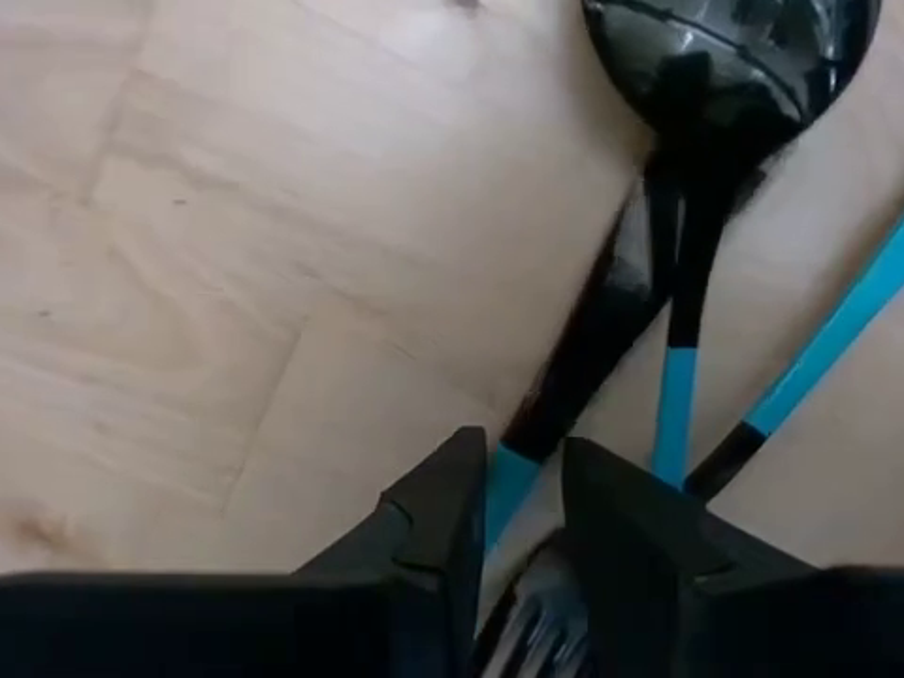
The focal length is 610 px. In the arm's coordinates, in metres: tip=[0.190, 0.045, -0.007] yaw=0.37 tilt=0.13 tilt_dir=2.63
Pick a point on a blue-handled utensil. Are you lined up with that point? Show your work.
Blue-handled utensil: pixel (515, 473)
Where the gripper would land: (529, 438)
Error right in the picture ≈ -0.003 m
Error up in the picture ≈ -0.007 m
Picture right, in the arm's axes = (cos(yaw), sin(yaw)) = (cos(0.37), sin(0.37)) = (0.932, 0.362)
Picture up, in the arm's axes = (-sin(yaw), cos(yaw)) = (-0.362, 0.932)
Move = error right × picture right + error up × picture up = -0.003 × (0.932, 0.362) + (-0.007) × (-0.362, 0.932) = (0.000, -0.008) m
New position = tip + move = (0.190, 0.045) + (0.000, -0.008) = (0.190, 0.037) m
Distance to move = √(0.000² + (-0.008)²) = 0.008 m
Lined up (within 0.02 m)? 0.008 < 0.02, so yes
